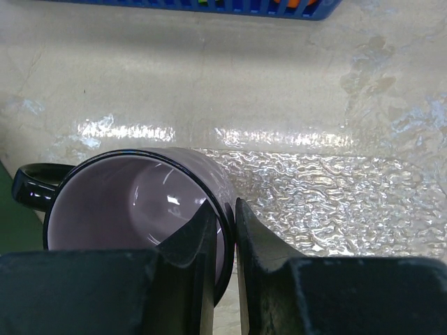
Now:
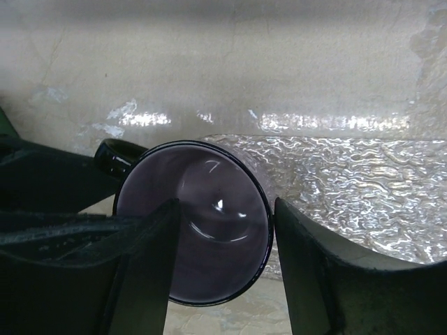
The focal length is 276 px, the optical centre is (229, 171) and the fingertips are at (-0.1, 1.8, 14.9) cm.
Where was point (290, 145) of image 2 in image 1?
[249, 158]
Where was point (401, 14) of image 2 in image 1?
[333, 59]
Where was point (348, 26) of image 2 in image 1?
[295, 65]
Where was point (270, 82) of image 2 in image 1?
[233, 106]
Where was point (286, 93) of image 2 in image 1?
[245, 115]
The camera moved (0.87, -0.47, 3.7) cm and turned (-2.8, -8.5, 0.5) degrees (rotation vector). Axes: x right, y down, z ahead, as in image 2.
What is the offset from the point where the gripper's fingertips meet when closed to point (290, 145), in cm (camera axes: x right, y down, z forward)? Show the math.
In image 1: (249, 158)
Lens distortion: small
Without the rotation = (249, 158) rotated by (2.8, 8.5, -0.5) degrees = (291, 144)
Shift in x = 291 - 290 = 1 px, too small to triangulate
Estimated depth: about 21.6 cm
Right of the camera = (x - centre x) * depth / focal length = (290 - 229) * 21.6 / 276 = 4.8 cm
Down from the camera = (y - centre y) * depth / focal length = (145 - 171) * 21.6 / 276 = -2.0 cm
From the fingertips = (right, down, depth) - fingertips = (4.8, -2.0, 21.6) - (-0.1, 1.8, 14.9) = (4.9, -3.8, 6.7) cm
Between the fingers? no
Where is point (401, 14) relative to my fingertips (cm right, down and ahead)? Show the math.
In image 1: (333, 59)
Lens distortion: small
Without the rotation = (333, 59) rotated by (2.8, 8.5, -0.5) degrees = (385, 33)
Shift in y = 33 - 14 = 19 px
Pixels from centre = 33 - 171 = -138 px
Depth = (focal length * move down - pixels from centre * move ahead) / shift = (276 * (-0.47) - (-138) * 3.7) / 19 = (-129.72 - (-510.6)) / 19 = 380.88 / 19 = 20.0 cm
Right of the camera: about 12.7 cm
Down from the camera: about -11.6 cm
From the fingertips = (right, down, depth) - fingertips = (12.7, -11.6, 20.0) - (-0.1, 1.8, 14.9) = (12.8, -13.4, 5.1) cm
Between the fingers? no
